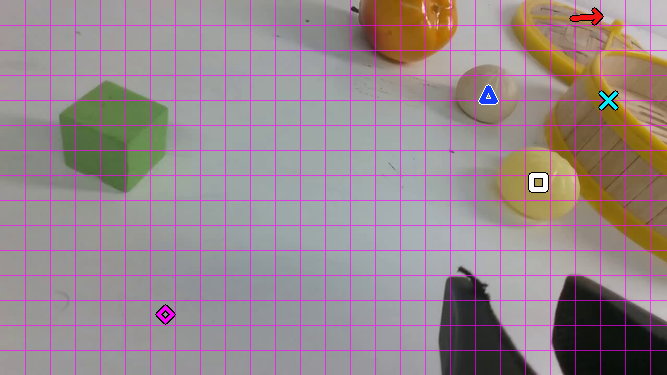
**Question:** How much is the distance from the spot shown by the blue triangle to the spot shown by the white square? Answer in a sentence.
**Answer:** The spot shown by the blue triangle and the spot shown by the white square sit about 10.0 centimetres from each other.

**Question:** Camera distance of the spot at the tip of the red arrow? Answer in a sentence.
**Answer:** The distance from the camera to the spot at the tip of the red arrow comes out to 73.6 centimetres.

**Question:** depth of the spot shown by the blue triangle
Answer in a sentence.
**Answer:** Measured from the camera, the spot shown by the blue triangle is 37.8 centimetres away.

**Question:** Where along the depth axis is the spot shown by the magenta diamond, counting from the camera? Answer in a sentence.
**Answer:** The spot shown by the magenta diamond lies at roughly 20.5 centimetres from the camera.

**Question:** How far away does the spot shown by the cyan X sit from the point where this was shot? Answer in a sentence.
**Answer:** The camera sees the spot shown by the cyan X at a depth of 35.7 centimetres.

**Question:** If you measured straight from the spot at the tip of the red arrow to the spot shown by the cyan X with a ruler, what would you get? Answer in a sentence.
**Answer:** From the spot at the tip of the red arrow to the spot shown by the cyan X it is 47.8 centimetres.

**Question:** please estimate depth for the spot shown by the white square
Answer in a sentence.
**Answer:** The spot shown by the white square sits 30.9 centimetres from the camera.

